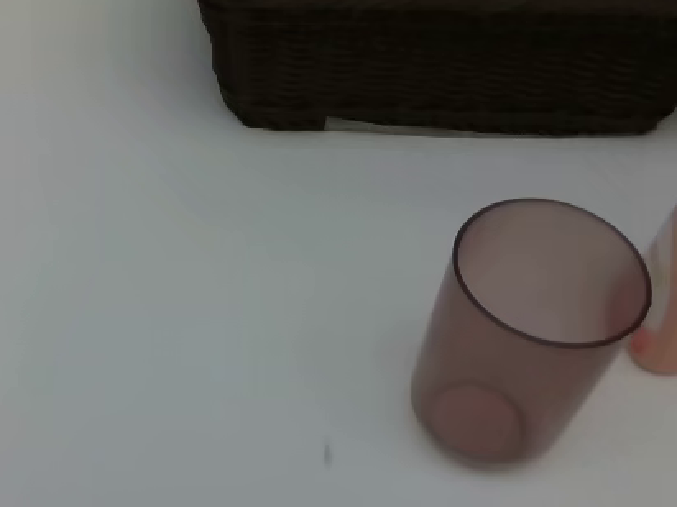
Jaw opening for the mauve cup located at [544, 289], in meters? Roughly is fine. Probably around 0.07 meters.
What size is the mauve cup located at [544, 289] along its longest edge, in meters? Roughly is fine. 0.11 meters end to end.
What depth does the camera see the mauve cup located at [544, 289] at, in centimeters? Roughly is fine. 41 centimeters.
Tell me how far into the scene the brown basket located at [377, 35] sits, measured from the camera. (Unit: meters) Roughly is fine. Close to 0.49 meters.
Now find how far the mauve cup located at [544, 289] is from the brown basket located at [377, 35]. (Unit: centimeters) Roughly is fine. I get 16 centimeters.
